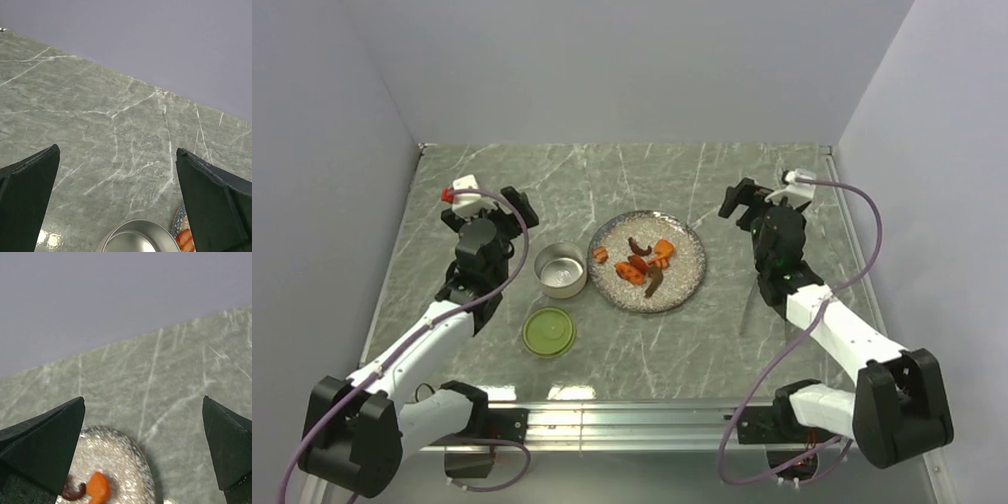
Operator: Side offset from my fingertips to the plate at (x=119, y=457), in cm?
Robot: left by 4.8 centimetres
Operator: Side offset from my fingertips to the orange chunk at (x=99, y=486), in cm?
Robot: left by 7.3 centimetres
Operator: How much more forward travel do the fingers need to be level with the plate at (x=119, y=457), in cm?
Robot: about 4.2 centimetres
